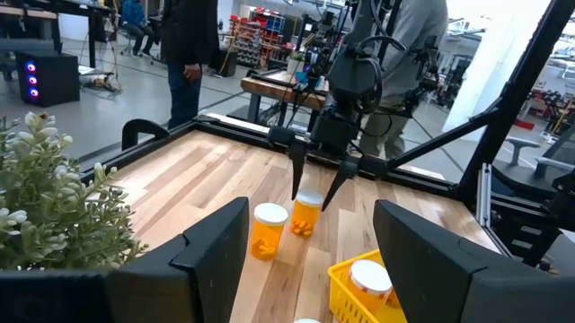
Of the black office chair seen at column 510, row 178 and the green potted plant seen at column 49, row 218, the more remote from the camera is the black office chair.
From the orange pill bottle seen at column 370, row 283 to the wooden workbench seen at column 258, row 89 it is 1479 millimetres.
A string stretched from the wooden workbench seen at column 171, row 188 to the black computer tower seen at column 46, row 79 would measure 3365 millimetres.
